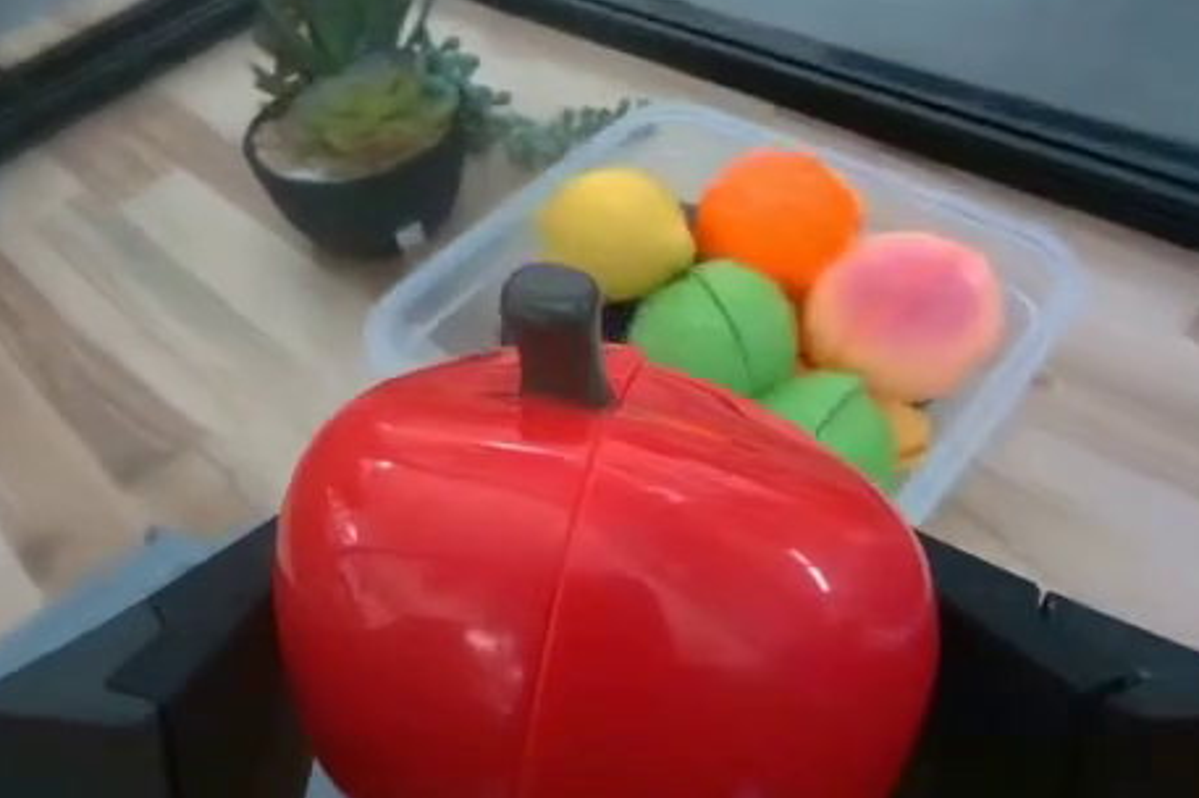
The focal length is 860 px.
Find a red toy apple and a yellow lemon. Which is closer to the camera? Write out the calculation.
Red toy apple: at (604, 605), depth ≈ 5.7 cm
Yellow lemon: at (612, 219), depth ≈ 26.9 cm
Comparison: 5.7 < 26.9
Closer: red toy apple
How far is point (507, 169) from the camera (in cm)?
43.3
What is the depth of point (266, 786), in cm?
7.7
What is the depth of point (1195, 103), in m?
1.674
